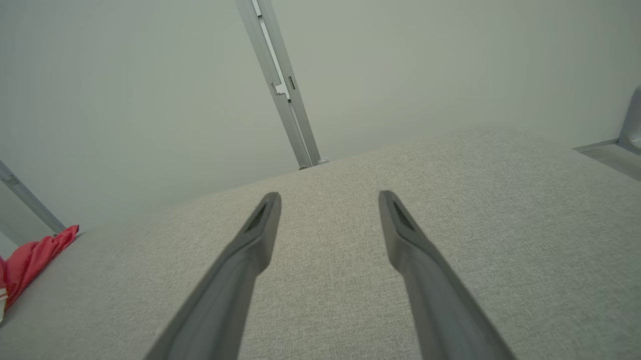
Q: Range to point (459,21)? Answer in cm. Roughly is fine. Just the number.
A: 59
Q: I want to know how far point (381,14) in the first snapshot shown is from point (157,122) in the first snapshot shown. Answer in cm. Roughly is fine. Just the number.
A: 69
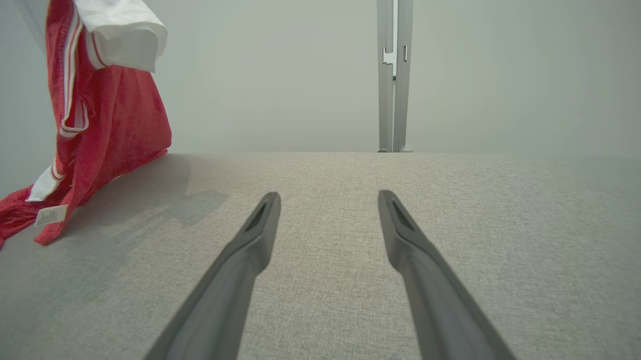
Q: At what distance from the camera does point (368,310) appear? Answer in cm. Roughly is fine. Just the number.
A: 19
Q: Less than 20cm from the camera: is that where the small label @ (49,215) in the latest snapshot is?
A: Nope.
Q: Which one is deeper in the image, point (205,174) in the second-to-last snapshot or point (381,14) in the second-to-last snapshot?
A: point (205,174) in the second-to-last snapshot
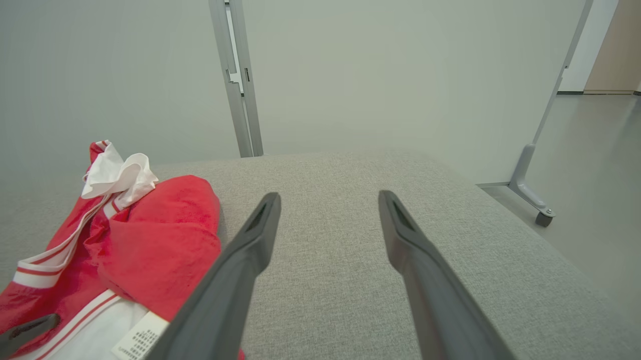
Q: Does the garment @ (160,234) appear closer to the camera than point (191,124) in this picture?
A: Yep.
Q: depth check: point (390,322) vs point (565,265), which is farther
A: point (565,265)
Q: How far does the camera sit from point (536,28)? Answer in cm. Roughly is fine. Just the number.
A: 69
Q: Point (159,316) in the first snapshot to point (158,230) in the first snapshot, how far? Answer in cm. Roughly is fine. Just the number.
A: 21
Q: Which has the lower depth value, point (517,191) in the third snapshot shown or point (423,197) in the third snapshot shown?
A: point (423,197) in the third snapshot shown
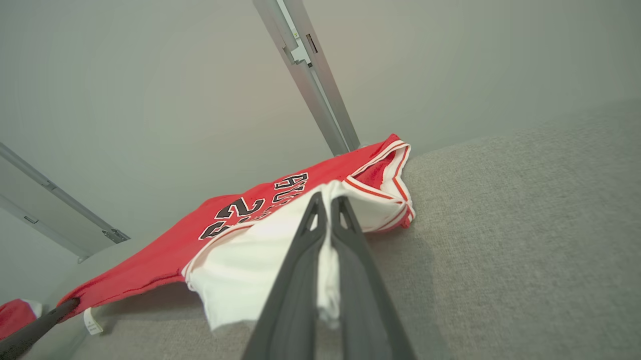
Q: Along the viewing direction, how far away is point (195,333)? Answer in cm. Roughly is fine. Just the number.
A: 23
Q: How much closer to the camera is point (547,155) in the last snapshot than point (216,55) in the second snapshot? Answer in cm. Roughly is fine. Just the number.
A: 49
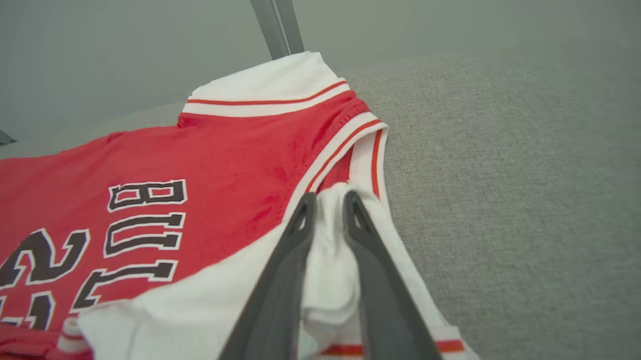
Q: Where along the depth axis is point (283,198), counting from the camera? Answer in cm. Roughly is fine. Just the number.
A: 15
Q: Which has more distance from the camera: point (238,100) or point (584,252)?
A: point (238,100)
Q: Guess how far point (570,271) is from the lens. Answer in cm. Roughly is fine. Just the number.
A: 10
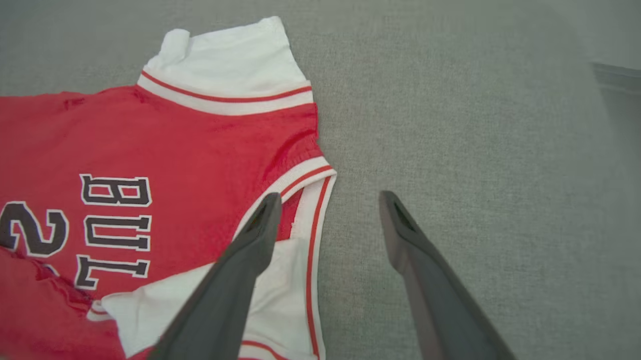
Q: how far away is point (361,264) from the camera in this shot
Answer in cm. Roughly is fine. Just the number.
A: 17
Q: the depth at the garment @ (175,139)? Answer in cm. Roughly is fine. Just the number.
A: 21
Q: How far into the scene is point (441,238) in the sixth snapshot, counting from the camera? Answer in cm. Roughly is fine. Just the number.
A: 18
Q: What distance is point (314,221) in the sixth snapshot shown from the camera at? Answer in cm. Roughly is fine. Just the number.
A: 18
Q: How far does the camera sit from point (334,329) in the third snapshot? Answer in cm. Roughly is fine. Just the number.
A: 20
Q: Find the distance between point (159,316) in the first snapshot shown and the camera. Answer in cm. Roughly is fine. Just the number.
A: 26
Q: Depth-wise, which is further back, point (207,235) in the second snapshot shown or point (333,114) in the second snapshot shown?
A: point (333,114) in the second snapshot shown
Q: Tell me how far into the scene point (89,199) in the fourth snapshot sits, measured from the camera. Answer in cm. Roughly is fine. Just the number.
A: 88
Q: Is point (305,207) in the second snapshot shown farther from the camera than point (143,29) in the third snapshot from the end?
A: Nope.
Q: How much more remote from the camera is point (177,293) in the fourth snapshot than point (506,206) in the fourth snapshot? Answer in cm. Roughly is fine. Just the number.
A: 7
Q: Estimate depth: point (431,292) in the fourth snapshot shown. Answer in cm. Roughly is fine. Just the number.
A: 18
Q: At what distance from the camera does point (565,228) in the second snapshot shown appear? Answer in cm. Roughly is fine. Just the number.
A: 23
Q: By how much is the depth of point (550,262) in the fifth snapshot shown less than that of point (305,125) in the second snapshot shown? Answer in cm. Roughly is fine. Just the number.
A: 64
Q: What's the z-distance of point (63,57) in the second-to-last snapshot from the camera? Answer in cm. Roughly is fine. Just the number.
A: 56
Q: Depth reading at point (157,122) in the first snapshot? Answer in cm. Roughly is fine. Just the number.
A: 73
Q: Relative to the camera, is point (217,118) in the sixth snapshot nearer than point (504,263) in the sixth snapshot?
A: Nope.
